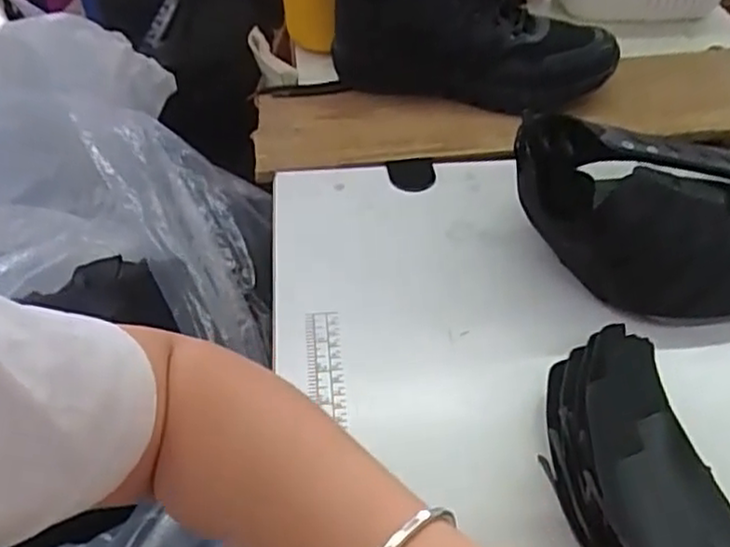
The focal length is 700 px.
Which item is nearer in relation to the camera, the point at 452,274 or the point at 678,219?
the point at 678,219

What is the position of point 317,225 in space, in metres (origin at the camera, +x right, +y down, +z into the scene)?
(-0.040, -0.041, 0.602)

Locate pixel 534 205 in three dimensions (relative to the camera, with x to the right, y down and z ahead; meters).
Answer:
(0.119, -0.048, 0.489)

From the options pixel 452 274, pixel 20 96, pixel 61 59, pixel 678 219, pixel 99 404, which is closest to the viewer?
pixel 99 404

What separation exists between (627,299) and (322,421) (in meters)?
0.264

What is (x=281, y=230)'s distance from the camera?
24.20 inches

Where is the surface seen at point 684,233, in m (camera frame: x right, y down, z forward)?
(0.208, -0.026, 0.451)

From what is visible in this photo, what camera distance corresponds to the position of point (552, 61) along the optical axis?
647 mm

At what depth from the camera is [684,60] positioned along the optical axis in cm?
68.3

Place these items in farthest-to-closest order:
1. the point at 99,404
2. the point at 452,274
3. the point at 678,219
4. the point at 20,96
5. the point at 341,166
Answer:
the point at 20,96
the point at 341,166
the point at 452,274
the point at 678,219
the point at 99,404

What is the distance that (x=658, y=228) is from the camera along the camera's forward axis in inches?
17.73

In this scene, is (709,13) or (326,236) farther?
(709,13)

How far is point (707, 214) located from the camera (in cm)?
45.2

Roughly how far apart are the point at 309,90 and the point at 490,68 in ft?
0.602

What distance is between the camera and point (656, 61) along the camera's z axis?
676 mm

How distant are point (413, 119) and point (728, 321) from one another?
0.328 metres

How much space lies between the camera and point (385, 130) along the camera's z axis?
2.121 feet

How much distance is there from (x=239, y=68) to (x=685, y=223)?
30.61 inches

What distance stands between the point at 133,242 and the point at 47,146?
0.535 feet

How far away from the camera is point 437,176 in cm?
59.7

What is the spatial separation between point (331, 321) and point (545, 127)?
195 mm

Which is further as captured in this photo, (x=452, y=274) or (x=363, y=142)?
(x=363, y=142)

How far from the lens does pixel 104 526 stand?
1.708 ft
